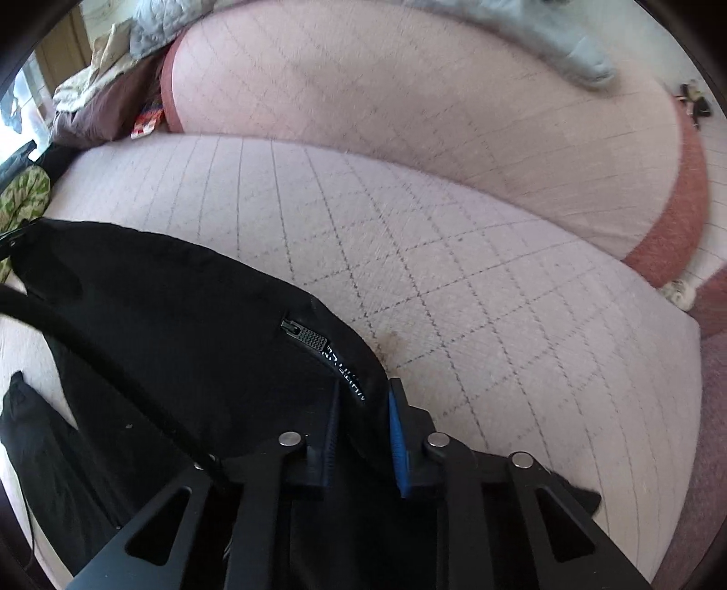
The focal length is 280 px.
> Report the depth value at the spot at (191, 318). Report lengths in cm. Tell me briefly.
14.8 centimeters from the camera.
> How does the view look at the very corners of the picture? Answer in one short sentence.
The corners are darkened, as if seen through a round wide-angle lens.
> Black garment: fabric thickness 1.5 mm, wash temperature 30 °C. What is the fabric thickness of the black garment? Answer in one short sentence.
The black garment's fabric thickness is 1.5 mm.
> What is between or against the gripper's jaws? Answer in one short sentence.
The jaws are at a piece of black fabric with a zipper.
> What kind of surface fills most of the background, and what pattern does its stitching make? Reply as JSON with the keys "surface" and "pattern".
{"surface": "quilted fabric", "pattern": "crisscross diamonds"}
